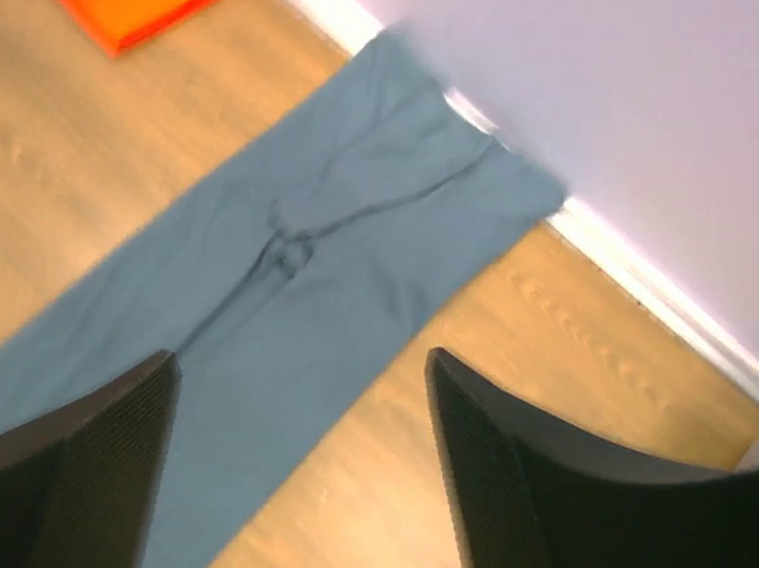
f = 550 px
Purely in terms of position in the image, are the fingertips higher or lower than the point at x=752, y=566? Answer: Higher.
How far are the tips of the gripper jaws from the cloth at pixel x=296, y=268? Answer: Approximately 0.344 m.
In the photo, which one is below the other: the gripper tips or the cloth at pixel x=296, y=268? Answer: The gripper tips.
